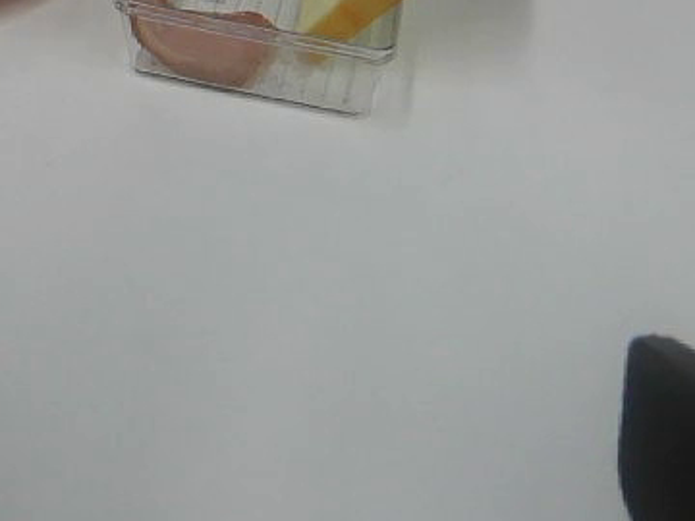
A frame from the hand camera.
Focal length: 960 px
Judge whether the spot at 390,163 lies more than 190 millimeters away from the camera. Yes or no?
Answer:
yes
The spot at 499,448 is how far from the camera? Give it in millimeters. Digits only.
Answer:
383
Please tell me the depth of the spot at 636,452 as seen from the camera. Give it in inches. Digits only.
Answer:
5.0
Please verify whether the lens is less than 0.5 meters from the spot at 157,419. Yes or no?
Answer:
yes
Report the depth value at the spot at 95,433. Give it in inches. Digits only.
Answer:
14.2
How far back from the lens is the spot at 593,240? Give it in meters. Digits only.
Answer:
0.448
